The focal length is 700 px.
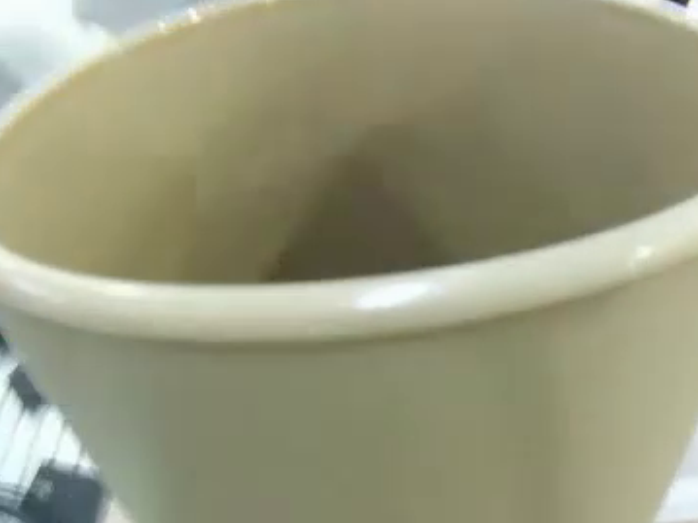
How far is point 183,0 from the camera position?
11.476ft

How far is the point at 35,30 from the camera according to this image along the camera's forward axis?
623 mm

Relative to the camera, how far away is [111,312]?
0.149 feet

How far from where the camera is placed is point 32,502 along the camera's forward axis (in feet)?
1.808

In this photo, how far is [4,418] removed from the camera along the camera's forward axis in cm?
65.4
